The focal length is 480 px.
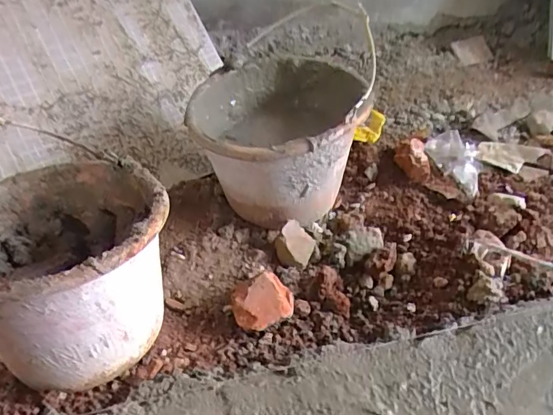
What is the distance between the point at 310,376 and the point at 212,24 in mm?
1117

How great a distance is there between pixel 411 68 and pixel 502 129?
284mm

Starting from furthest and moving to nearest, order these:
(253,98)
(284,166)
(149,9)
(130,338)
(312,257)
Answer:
1. (149,9)
2. (253,98)
3. (312,257)
4. (284,166)
5. (130,338)

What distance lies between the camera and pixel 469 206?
0.77m

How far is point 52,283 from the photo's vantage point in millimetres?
424

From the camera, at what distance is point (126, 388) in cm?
55.0

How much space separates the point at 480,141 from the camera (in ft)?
3.11

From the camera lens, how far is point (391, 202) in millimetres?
821

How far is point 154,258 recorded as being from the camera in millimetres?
547

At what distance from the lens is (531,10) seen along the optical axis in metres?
1.31

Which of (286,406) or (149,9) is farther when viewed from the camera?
(149,9)

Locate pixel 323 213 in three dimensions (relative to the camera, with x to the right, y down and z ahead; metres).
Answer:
(0.078, 0.010, 0.795)

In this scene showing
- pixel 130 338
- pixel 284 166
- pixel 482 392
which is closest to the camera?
pixel 482 392

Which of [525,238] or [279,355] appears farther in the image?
[525,238]

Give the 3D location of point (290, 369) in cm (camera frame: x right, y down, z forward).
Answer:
(1.6, 18.0, 53.4)

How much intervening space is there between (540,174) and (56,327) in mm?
803

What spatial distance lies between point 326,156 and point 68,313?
385mm

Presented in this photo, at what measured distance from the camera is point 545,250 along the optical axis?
2.300 ft

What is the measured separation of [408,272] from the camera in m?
0.70

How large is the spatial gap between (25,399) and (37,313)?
16.3 centimetres

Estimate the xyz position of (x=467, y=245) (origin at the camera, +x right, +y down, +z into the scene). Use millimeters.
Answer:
(277, 54, 693)

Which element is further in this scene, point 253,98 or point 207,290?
point 253,98

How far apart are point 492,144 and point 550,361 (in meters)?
0.52
